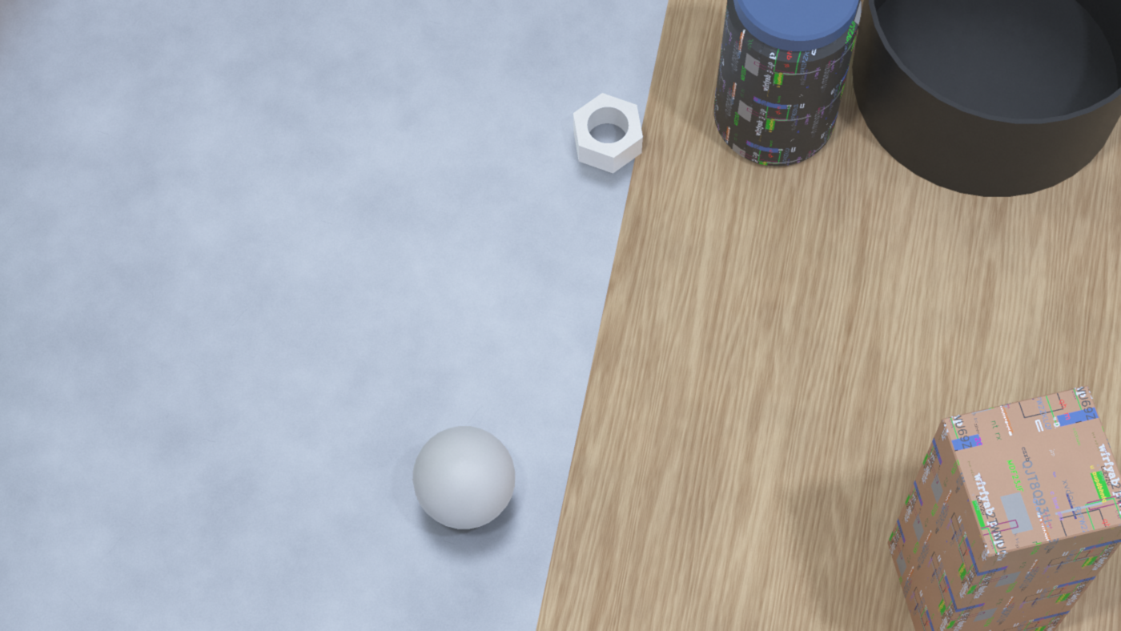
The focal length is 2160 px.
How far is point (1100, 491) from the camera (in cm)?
101.7
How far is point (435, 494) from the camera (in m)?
1.17
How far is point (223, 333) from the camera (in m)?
1.26
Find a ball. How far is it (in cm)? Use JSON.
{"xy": [464, 477], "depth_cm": 116.6}
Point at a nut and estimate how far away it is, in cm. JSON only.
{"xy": [611, 114], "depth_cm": 130.6}
